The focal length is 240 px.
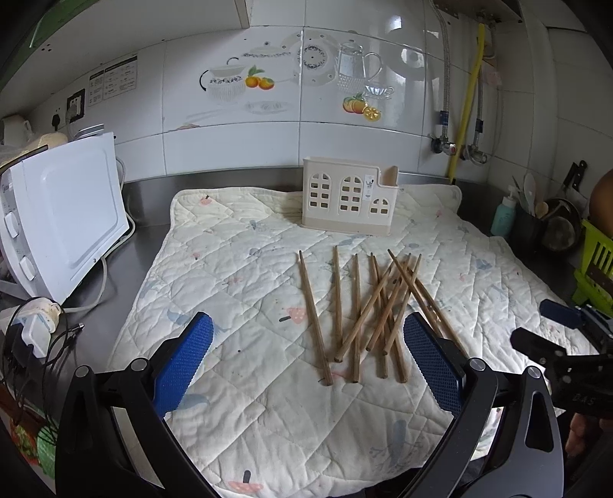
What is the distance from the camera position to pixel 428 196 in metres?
0.587

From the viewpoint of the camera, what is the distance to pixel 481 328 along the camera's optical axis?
0.248 metres

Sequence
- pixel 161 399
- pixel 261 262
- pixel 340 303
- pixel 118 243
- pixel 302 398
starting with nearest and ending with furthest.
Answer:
pixel 161 399
pixel 302 398
pixel 340 303
pixel 261 262
pixel 118 243

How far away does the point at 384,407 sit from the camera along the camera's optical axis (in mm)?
172

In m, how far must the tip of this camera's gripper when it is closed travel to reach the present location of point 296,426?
0.119

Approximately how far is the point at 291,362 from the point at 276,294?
0.350 feet

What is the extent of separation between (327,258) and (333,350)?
0.603 ft

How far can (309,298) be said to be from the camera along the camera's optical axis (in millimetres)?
300

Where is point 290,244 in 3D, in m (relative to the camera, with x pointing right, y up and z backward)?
(-0.034, 0.006, -0.430)

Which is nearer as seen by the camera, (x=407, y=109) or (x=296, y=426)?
(x=296, y=426)

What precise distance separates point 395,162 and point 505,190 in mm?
413

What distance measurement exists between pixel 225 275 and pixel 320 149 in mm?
364

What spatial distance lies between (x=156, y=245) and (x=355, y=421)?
1.594 feet

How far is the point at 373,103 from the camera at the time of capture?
481 mm

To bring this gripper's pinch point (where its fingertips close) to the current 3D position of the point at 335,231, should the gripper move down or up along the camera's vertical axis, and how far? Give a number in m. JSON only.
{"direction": "up", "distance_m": 0.070}

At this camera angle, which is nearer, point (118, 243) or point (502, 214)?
point (118, 243)

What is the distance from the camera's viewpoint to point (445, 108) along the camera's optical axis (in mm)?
467

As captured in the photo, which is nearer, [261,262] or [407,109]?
[261,262]

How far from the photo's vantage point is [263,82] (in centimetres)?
42.2

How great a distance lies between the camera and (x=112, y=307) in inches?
10.55

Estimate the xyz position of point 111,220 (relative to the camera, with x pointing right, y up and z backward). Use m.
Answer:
(-0.425, 0.059, -0.374)

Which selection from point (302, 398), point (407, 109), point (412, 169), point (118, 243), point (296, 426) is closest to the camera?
point (296, 426)

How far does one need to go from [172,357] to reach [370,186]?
0.432 m

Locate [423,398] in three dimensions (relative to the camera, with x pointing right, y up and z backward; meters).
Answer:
(0.111, -0.146, -0.175)

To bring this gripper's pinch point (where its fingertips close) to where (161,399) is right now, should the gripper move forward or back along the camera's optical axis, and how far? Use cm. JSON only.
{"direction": "back", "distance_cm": 7.5}

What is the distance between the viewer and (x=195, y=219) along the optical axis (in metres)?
0.497

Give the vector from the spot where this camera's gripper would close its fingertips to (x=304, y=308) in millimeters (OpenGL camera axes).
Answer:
(-5, -40, -159)
